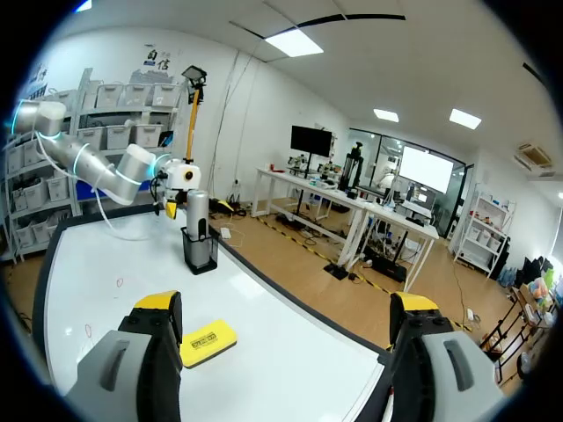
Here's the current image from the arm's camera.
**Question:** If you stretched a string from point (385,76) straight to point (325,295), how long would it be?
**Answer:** The distance separating point (385,76) and point (325,295) is roughly 3.25m.

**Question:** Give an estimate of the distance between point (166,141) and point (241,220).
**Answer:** Between point (166,141) and point (241,220), the distance is 1.51m.

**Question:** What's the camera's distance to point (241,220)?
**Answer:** From where the picture was taken, point (241,220) is about 2.64m away.

